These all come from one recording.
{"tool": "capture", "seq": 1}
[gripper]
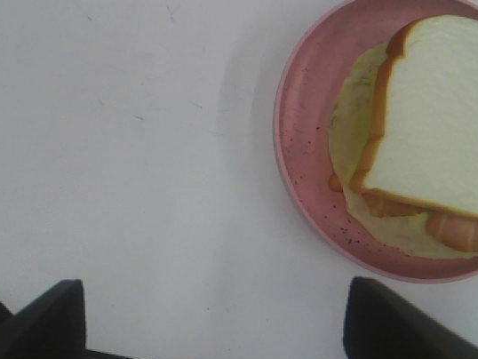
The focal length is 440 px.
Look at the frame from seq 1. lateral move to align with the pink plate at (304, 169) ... right: 7 cm
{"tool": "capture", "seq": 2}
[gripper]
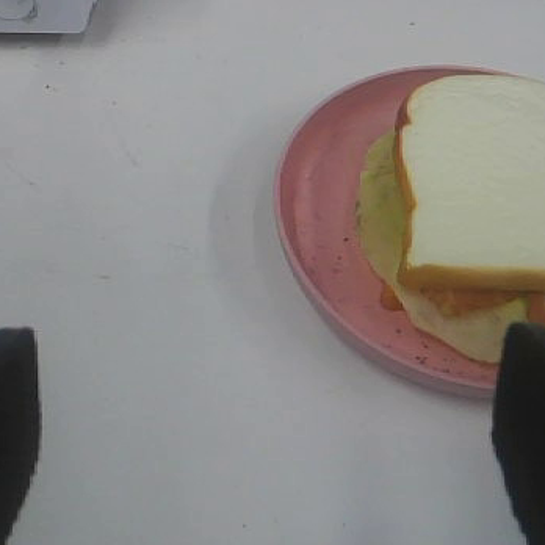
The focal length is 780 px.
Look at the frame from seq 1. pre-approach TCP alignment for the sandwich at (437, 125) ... right: 15 cm; up: 1 cm
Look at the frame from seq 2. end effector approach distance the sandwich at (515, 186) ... 26 cm
